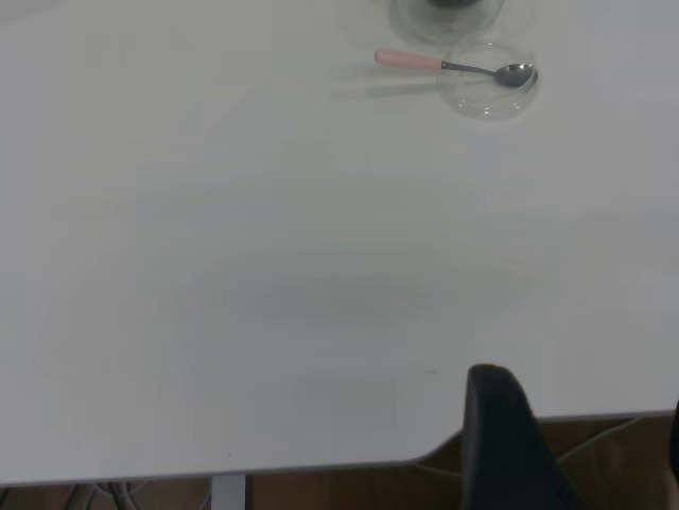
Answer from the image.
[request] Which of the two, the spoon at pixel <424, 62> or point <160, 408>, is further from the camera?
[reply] The spoon at pixel <424, 62>, it's more distant.
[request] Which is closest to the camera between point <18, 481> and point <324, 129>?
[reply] Point <18, 481>.
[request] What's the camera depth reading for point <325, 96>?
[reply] The camera is 58.8 cm from point <325, 96>.
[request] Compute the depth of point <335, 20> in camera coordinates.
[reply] The depth is 62.7 cm.
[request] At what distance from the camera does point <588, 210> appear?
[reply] Around 53.0 cm.
